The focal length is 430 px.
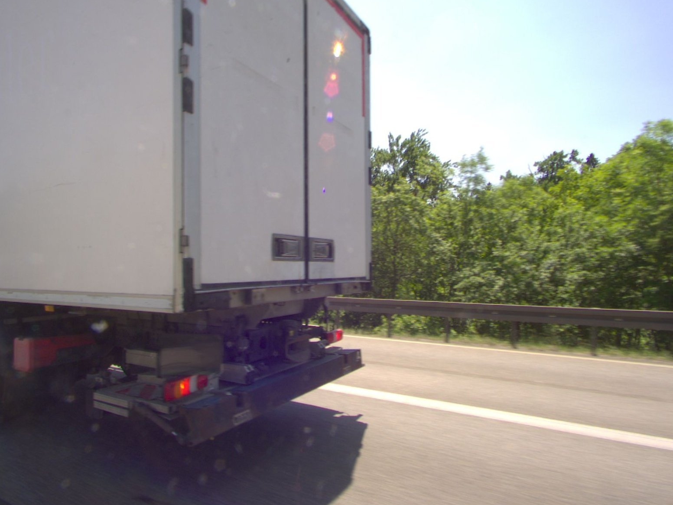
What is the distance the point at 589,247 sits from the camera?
1757cm

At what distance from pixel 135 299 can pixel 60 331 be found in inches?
69.1

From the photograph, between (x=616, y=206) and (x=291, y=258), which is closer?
(x=291, y=258)

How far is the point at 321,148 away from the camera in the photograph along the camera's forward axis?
335 cm

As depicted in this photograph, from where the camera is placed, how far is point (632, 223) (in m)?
15.2

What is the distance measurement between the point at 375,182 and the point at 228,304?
235 cm

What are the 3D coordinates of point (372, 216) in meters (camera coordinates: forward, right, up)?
(4.20, 0.35, 0.33)

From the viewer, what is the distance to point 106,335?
13.4 feet

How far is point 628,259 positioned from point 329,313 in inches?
602

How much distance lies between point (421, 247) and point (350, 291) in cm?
1510

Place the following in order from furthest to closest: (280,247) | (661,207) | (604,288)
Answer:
1. (604,288)
2. (661,207)
3. (280,247)

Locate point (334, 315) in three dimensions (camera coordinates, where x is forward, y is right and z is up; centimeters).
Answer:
(382, -2, -55)

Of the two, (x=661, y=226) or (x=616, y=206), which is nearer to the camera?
(x=661, y=226)

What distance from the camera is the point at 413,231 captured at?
1667 cm

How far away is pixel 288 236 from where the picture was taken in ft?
9.50

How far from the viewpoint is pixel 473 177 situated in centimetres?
1821

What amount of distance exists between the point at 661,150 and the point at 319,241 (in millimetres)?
16944

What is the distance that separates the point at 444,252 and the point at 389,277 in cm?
1337

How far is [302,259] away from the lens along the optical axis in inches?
119

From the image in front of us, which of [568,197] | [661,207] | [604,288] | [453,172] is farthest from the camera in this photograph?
[453,172]

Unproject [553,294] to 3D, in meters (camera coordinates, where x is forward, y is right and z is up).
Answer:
(16.62, 8.23, -1.53)

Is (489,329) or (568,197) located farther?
(568,197)

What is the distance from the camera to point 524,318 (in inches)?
325
